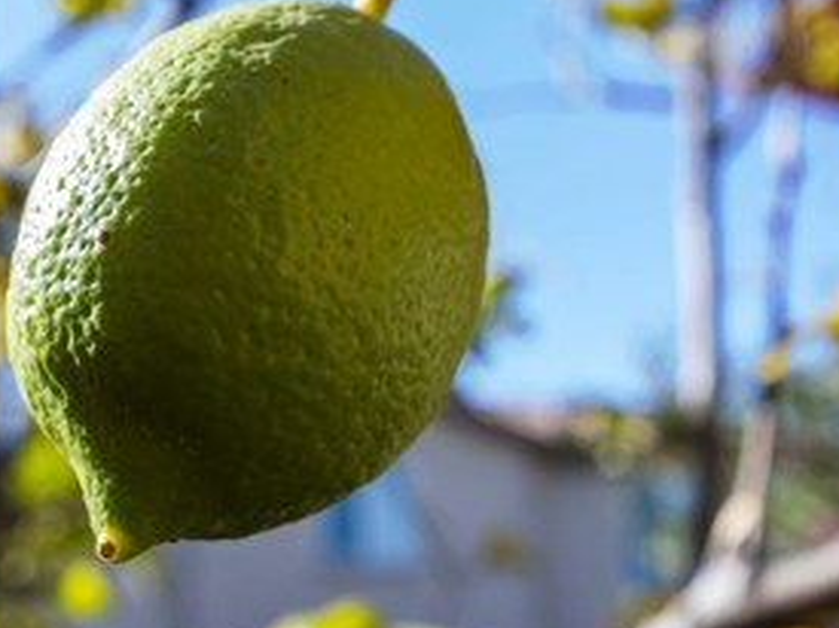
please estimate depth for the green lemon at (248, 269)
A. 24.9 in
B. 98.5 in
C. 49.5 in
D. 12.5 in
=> D. 12.5 in
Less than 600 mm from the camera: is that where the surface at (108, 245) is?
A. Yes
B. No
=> A. Yes
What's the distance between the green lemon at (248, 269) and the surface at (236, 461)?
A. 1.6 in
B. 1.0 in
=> B. 1.0 in
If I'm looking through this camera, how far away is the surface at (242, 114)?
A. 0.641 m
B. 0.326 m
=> B. 0.326 m
